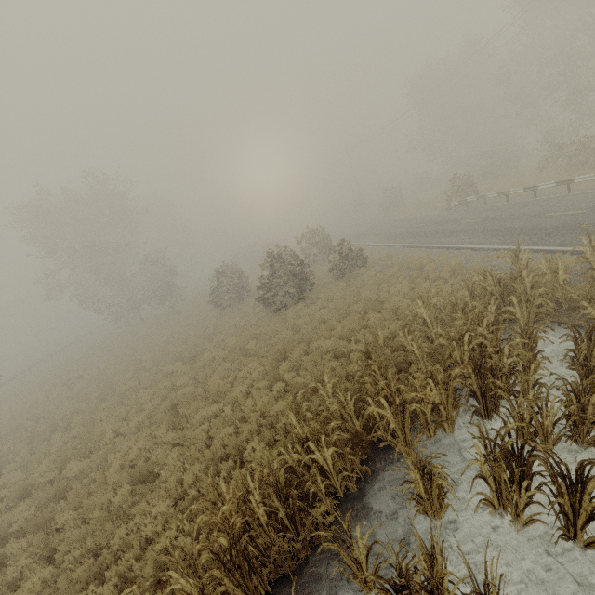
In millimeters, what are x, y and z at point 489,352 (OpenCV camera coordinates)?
(3706, 1068, 5742)

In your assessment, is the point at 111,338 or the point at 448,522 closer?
the point at 448,522

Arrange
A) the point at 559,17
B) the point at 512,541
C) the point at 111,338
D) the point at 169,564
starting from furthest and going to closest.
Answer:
the point at 111,338 → the point at 559,17 → the point at 169,564 → the point at 512,541

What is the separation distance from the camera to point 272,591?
486cm

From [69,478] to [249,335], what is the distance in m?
8.85

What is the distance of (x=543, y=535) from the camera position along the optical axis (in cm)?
438

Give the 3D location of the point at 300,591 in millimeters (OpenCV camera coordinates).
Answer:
(52, 4671, 4723)

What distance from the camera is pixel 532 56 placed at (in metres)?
27.3

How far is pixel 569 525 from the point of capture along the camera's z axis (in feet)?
13.1

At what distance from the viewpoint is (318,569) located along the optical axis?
16.1 ft

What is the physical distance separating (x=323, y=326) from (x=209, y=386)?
17.4 feet

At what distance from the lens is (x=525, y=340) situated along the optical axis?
5.86 metres

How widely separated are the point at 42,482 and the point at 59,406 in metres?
9.93

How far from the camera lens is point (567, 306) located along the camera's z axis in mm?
8180

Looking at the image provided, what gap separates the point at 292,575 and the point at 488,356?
5.45m

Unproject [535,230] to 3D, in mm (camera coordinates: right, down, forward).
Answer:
(10841, -3076, 13578)

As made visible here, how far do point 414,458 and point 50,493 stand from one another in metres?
11.3

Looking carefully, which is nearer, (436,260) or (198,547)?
(198,547)

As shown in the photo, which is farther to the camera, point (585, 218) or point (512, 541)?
point (585, 218)

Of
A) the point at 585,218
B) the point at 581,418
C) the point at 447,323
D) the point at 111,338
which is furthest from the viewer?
the point at 111,338

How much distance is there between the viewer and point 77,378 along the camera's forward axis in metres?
23.2

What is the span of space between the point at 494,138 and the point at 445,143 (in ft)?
19.2

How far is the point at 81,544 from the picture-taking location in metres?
7.17
